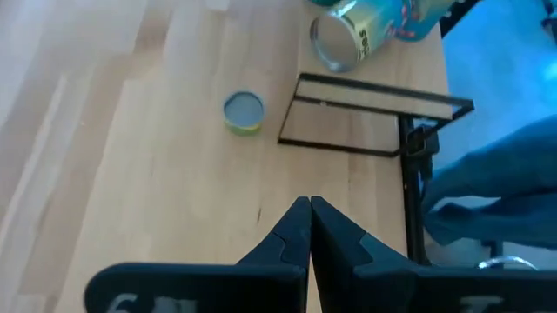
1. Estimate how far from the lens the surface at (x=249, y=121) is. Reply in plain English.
In camera coordinates, the surface at (x=249, y=121) has a depth of 43.5 centimeters.
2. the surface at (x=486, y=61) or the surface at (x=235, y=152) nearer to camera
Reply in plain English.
When the surface at (x=486, y=61) and the surface at (x=235, y=152) are compared by distance to the camera, the closer is the surface at (x=235, y=152).
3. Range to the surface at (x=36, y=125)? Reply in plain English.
Along the camera's viewing axis, the surface at (x=36, y=125) is 41.2 centimeters out.
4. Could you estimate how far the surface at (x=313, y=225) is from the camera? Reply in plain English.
The distance between the lens and the surface at (x=313, y=225) is 8.7 centimeters.
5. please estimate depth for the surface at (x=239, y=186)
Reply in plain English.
The surface at (x=239, y=186) lies at roughly 43.0 centimeters from the camera.
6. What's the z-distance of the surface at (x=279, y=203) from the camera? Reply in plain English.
Looking through the camera, the surface at (x=279, y=203) is about 43.0 centimeters away.
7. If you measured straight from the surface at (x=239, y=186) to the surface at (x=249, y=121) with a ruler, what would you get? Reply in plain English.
distance from the surface at (x=239, y=186) to the surface at (x=249, y=121) is roughly 10.1 centimeters
